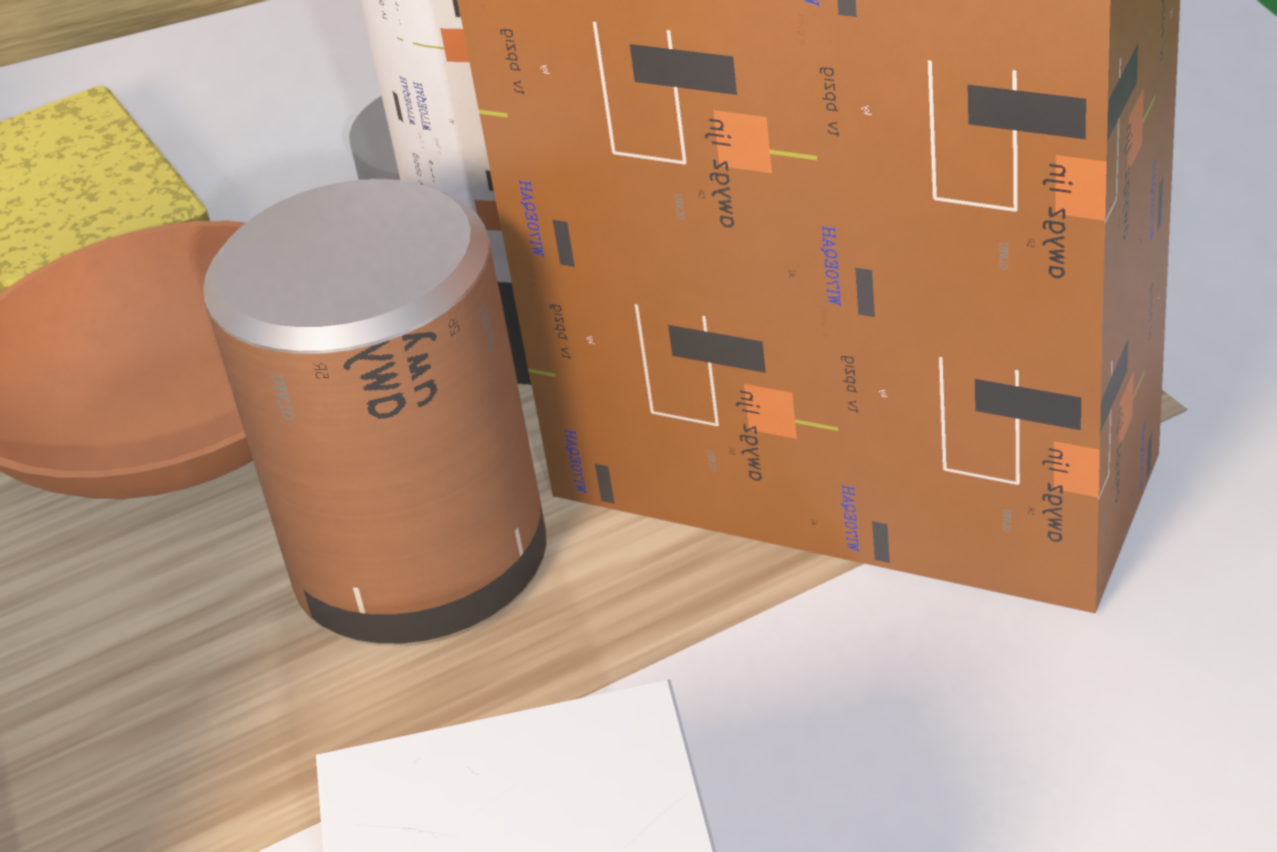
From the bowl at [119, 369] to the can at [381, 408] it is 0.200 meters.
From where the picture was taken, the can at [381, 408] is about 0.526 meters away.
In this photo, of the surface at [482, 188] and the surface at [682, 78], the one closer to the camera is the surface at [682, 78].
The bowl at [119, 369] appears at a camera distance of 0.694 meters.
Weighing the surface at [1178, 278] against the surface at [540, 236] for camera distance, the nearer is the surface at [540, 236].
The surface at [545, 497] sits 0.624 meters from the camera.
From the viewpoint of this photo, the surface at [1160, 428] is 0.616 meters away.
